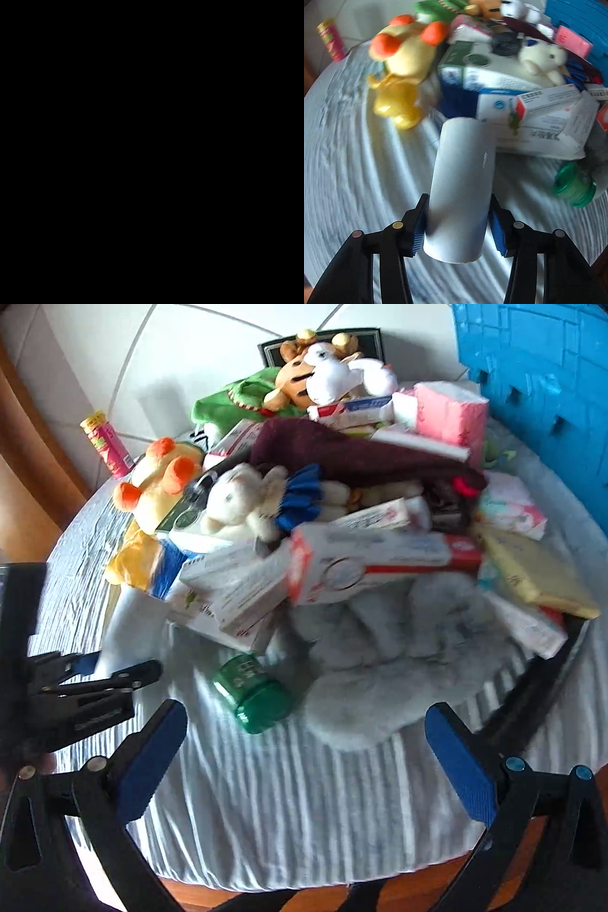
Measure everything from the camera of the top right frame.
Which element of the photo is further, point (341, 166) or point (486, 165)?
point (341, 166)

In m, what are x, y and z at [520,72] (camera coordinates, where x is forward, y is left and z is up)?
(0.126, -0.068, 0.085)

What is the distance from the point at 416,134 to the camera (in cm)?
16.5

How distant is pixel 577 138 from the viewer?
0.331ft

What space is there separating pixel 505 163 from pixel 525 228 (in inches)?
3.37

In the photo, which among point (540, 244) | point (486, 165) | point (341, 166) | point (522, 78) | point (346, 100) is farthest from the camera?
point (346, 100)

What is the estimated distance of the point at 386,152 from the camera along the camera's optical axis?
6.21 inches

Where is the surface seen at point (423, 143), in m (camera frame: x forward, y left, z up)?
(0.161, 0.037, 0.010)

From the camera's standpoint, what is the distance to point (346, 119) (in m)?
0.186

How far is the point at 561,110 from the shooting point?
0.340 ft

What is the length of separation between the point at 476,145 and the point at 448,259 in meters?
0.079

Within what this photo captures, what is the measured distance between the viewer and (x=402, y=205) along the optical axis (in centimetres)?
13.4

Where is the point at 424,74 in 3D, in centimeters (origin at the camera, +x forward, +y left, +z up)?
(18.8, 4.7, 11.4)

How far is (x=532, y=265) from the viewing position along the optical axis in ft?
0.138

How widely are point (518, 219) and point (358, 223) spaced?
0.175 m

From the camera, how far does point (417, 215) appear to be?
8.3cm

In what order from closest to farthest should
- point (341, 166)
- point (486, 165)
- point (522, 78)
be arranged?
point (486, 165) → point (522, 78) → point (341, 166)

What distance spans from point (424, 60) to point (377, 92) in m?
0.098

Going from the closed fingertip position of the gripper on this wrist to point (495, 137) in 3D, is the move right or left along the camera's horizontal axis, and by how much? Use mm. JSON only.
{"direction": "right", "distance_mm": 28}

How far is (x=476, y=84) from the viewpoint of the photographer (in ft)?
0.473

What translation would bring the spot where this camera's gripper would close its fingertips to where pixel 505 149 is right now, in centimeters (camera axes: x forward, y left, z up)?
(1.4, -4.8, 4.4)

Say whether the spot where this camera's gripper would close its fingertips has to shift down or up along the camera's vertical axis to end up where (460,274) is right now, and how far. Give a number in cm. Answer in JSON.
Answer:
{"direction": "down", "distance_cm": 7.8}

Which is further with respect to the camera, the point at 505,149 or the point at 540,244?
the point at 505,149

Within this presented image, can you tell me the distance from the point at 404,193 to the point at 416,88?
11.7 cm

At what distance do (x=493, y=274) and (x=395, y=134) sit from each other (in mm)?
193

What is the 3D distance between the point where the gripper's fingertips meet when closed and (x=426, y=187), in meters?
0.035

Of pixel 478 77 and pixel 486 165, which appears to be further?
pixel 478 77
